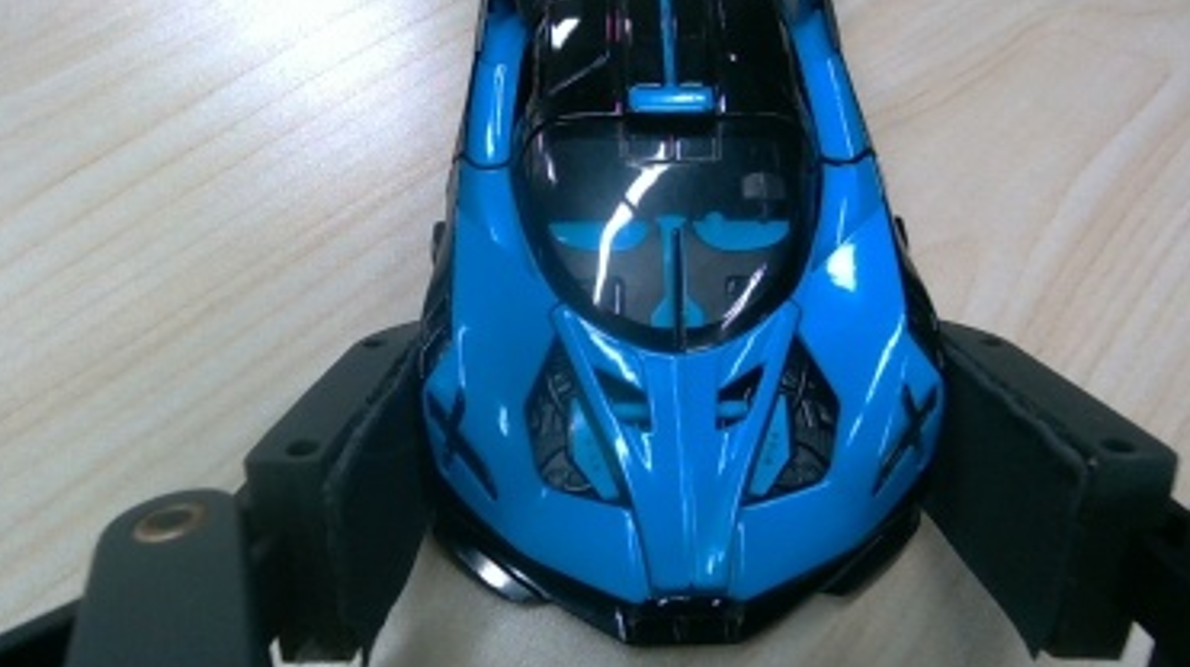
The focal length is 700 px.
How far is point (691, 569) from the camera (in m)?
0.07
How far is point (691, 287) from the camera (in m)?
0.08
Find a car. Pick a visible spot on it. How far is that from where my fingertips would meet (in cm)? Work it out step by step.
Where the fingertips would meet: pixel (666, 367), depth: about 11.4 cm
Car: pixel (678, 344), depth: about 7.9 cm
Ahead = object depth - fingertip depth = 7.9 - 11.4 = -3.5 cm
Right of the fingertips: about -0.1 cm
Down from the fingertips: about -0.5 cm
Distance = sqrt(ahead^2 + right^2 + down^2) = sqrt((-3.5)^2 + (-0.1)^2 + (-0.5)^2) = 3.5 cm
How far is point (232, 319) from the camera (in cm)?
11.8
